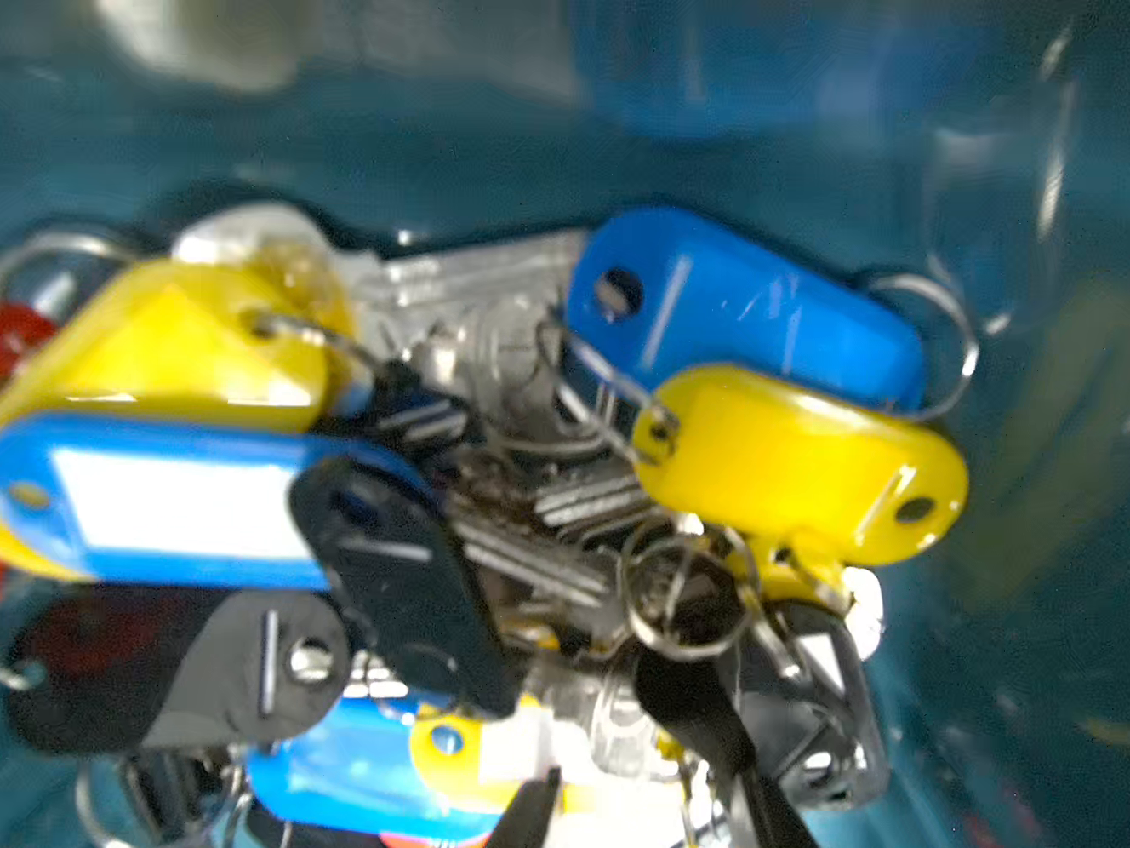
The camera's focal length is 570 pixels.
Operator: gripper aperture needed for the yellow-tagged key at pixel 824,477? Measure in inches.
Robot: around 0.7 inches
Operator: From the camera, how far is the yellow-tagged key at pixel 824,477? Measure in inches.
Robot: around 2.8 inches
